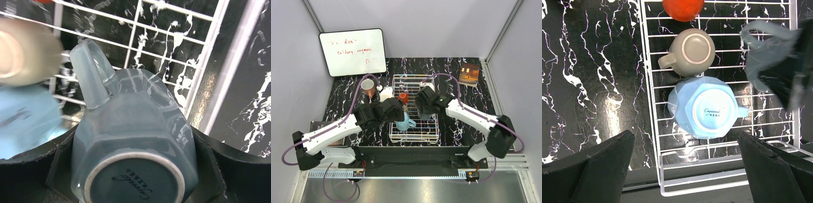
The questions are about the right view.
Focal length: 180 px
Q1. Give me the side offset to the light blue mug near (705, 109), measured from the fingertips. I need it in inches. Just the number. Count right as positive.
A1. +0.7

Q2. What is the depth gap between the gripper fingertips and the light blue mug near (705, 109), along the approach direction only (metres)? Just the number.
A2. 0.045

